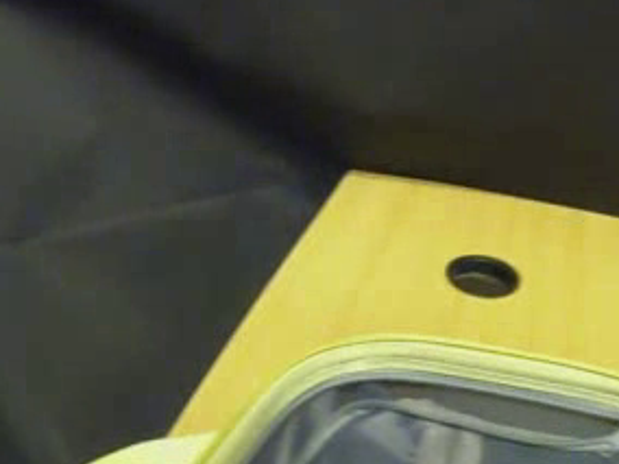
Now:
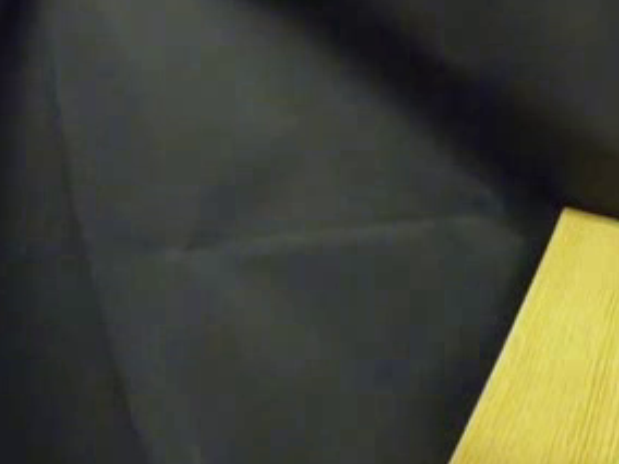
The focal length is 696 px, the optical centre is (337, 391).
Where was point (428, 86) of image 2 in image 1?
[199, 77]
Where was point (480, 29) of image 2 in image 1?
[231, 23]
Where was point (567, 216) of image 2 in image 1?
[350, 177]
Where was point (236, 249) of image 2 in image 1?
[57, 236]
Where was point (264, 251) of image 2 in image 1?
[81, 236]
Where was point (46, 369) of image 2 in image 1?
out of view
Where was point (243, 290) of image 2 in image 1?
[67, 272]
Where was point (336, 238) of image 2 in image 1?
[142, 219]
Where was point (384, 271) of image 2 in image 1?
[189, 244]
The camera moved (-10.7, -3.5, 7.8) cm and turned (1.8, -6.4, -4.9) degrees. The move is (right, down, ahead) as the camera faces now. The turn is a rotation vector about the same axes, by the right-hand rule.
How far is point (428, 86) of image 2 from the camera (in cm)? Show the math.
In image 1: (199, 77)
Lens distortion: too large to triangulate
Depth by eye ≈ 51.4 cm
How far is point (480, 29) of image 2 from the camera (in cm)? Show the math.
In image 1: (231, 23)
Lens distortion: too large to triangulate
Depth by eye ≈ 44.7 cm
